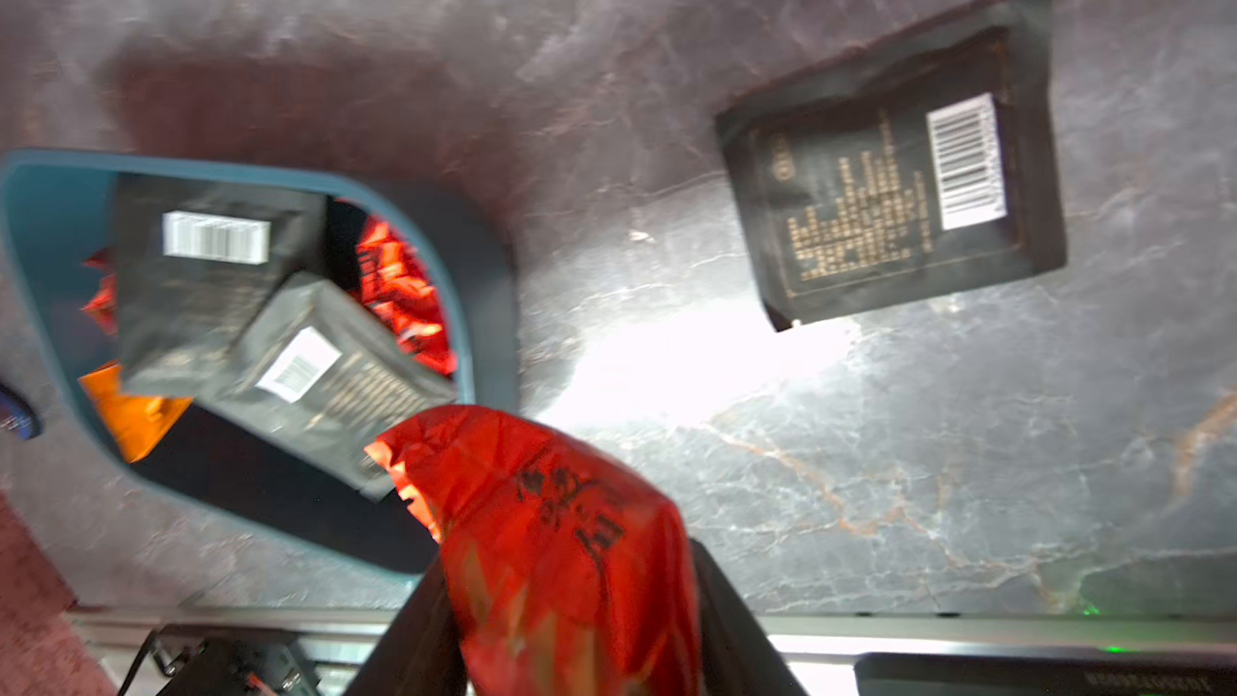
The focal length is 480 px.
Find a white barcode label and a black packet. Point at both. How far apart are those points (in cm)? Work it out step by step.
White barcode label: pixel (962, 126), depth ~ 14.6 cm
Black packet: pixel (867, 233), depth ~ 16.4 cm
Difference across the image ~ 3.3 cm
Depth difference = 16.4 - 14.6 = 1.8 cm
Total distance = sqrt(difference across the image**2 + depth difference**2) = sqrt(3.3**2 + 1.8**2) = 3.8 cm
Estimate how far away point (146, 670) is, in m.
0.54
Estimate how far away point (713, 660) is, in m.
0.07
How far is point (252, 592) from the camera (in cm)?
39.8
